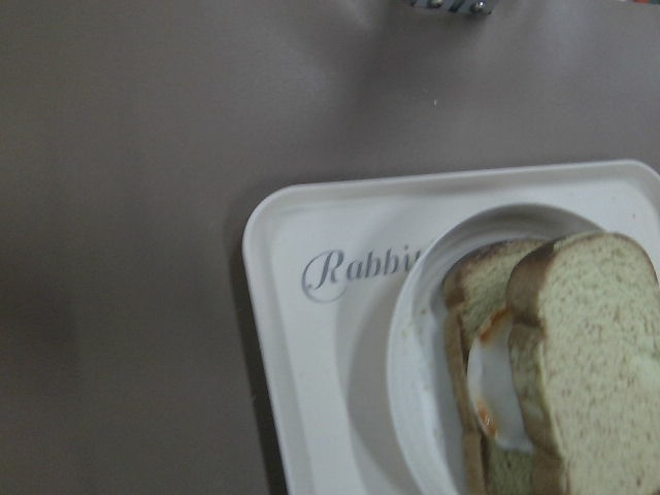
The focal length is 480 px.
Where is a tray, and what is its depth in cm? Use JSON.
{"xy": [309, 339], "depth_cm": 24.6}
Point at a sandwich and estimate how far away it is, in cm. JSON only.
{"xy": [587, 350], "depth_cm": 24.8}
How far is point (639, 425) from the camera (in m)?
0.25
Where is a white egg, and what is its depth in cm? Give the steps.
Pixel: (493, 376)
Edges: (485, 324), (505, 449)
Size in pixels = sqrt((505 - 485)**2 + (449 - 324)**2) = 127 px
Real size ~ 6.6 cm
Depth = focal length * real size / size in pixels = 480 * 6.6 / 127 = 24.9 cm
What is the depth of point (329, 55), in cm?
28.8
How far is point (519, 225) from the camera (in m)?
0.30
